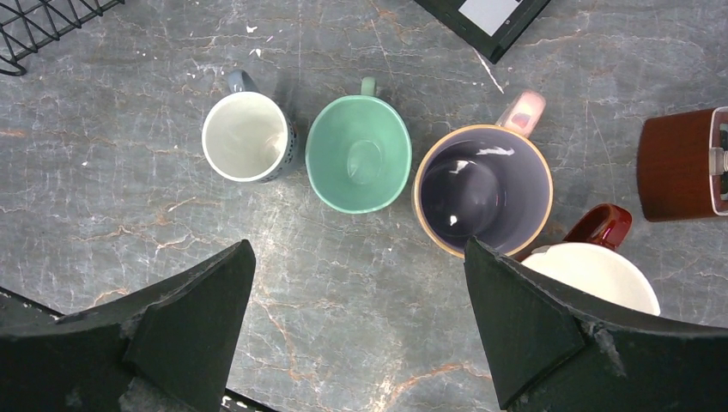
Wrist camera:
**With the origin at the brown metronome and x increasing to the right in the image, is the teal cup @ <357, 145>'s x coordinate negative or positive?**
negative

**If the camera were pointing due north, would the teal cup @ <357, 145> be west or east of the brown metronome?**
west

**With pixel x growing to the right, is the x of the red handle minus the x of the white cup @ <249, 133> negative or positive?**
positive

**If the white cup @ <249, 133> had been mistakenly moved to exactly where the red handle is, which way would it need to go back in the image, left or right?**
left

